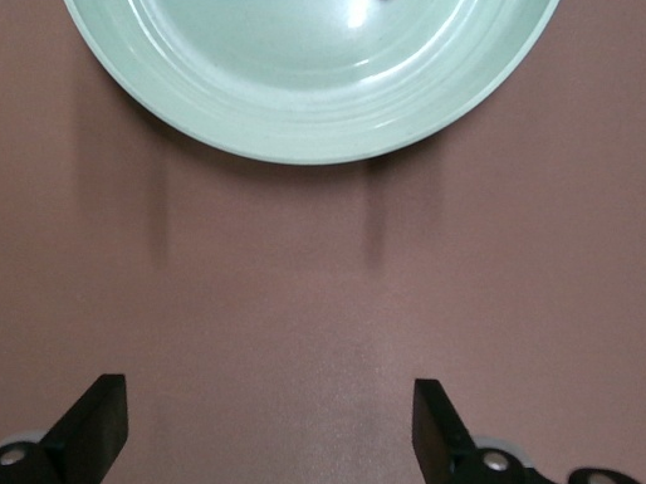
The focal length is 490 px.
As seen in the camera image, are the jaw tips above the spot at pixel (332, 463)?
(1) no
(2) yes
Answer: (2) yes
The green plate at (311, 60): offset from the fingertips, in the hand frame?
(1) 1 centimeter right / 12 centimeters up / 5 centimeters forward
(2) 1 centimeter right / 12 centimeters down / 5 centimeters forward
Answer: (1) 1 centimeter right / 12 centimeters up / 5 centimeters forward
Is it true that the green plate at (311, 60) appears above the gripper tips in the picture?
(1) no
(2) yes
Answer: (2) yes
